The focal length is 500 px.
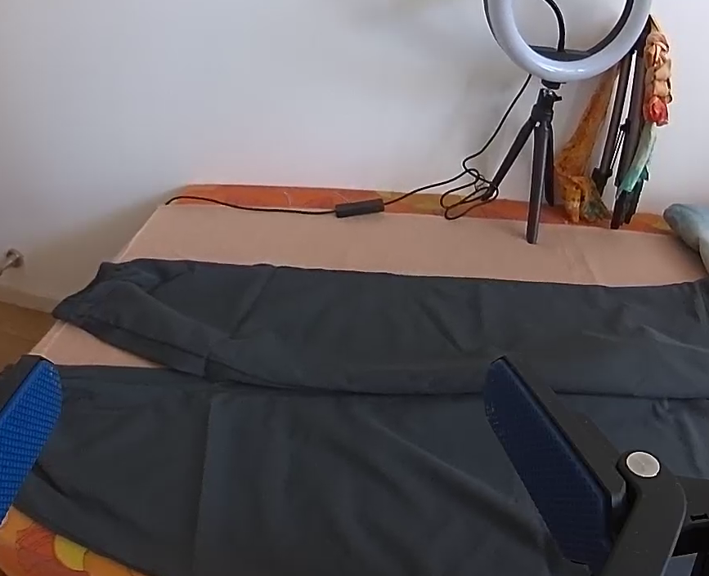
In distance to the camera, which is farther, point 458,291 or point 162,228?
point 162,228

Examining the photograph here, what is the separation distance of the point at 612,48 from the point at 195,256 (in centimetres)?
61.9

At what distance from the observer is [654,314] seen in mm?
516

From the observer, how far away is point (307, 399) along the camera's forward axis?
16.13 inches

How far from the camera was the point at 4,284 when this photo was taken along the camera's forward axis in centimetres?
98.5

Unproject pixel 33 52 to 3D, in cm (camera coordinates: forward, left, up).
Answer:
(68.5, 56.2, 40.6)

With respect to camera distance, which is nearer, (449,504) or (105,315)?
(449,504)

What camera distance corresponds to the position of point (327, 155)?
0.761 meters

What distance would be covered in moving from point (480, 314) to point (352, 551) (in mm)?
293

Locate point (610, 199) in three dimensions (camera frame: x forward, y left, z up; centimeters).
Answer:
(72.7, -41.6, 12.4)

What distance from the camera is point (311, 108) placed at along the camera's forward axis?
28.36 inches

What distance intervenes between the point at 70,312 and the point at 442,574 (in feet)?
1.408

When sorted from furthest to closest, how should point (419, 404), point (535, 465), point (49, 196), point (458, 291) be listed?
point (49, 196) > point (458, 291) > point (419, 404) > point (535, 465)

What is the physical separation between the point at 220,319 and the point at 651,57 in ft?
2.094

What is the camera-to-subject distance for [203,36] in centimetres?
66.6

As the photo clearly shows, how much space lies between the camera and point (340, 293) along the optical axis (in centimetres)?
54.0

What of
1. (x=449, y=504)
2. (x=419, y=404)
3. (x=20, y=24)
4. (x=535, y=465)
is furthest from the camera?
(x=20, y=24)

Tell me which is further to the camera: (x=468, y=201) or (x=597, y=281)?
(x=468, y=201)

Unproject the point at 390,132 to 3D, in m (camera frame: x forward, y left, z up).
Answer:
(0.733, -0.058, 0.231)

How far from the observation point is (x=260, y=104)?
28.42 inches

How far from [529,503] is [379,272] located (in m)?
0.323

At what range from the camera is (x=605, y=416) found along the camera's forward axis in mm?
393

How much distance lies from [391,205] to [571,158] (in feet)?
0.968
